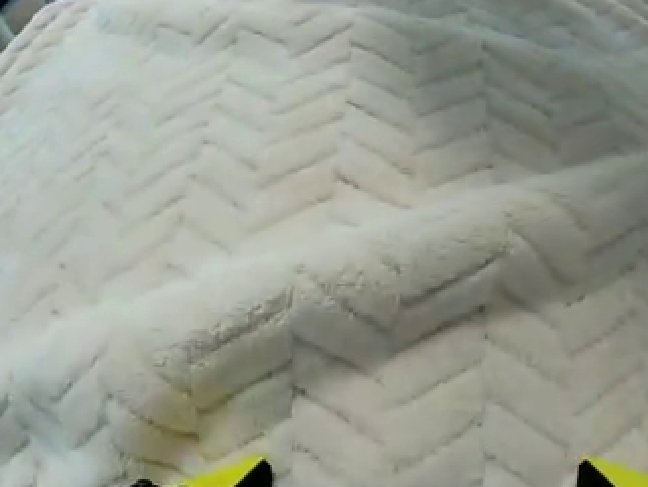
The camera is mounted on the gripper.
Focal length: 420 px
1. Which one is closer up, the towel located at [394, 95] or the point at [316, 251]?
The point at [316, 251]
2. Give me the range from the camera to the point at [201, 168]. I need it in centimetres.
13.7 cm
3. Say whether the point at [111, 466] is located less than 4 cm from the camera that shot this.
No
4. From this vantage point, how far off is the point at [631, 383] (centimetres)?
9.1 cm
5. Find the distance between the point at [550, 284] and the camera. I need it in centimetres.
10.6 cm
